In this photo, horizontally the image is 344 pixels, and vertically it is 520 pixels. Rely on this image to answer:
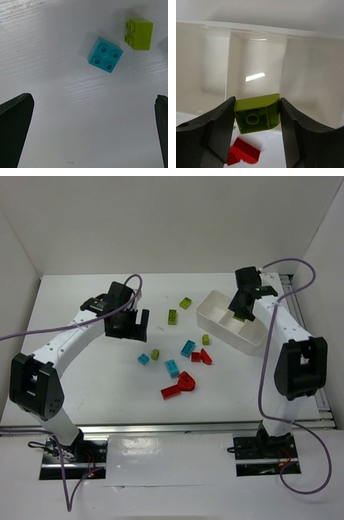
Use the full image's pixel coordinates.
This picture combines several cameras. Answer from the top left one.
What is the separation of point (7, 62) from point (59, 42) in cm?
6.8

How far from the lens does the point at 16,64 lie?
27.3 centimetres

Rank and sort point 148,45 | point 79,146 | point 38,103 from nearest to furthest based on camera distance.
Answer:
point 148,45 → point 38,103 → point 79,146

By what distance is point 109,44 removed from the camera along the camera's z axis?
25.0cm

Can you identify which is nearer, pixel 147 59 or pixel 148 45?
pixel 148 45

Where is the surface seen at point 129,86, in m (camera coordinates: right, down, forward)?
(0.062, 0.003, 0.296)

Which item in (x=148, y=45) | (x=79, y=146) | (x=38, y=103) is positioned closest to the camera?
(x=148, y=45)

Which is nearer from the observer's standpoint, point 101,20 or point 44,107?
point 101,20

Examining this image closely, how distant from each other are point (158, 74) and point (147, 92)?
0.029m

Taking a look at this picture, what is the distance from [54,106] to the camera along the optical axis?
30.0cm

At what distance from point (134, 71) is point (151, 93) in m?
0.043

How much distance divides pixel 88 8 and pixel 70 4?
2.2cm

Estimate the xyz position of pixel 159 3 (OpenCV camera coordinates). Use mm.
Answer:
(91, -97, 253)

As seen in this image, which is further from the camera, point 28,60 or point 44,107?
point 44,107

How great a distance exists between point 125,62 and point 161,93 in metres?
0.072

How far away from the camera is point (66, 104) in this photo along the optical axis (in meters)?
0.300

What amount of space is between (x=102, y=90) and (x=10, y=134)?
187mm

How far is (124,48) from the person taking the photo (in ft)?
0.896

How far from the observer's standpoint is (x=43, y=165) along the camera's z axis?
340 mm

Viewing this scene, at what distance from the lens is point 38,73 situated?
0.917 feet

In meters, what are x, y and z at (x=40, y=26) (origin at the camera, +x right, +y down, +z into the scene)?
(-0.050, -0.067, 0.256)

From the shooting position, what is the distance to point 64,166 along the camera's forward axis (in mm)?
344

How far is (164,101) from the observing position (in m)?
0.124
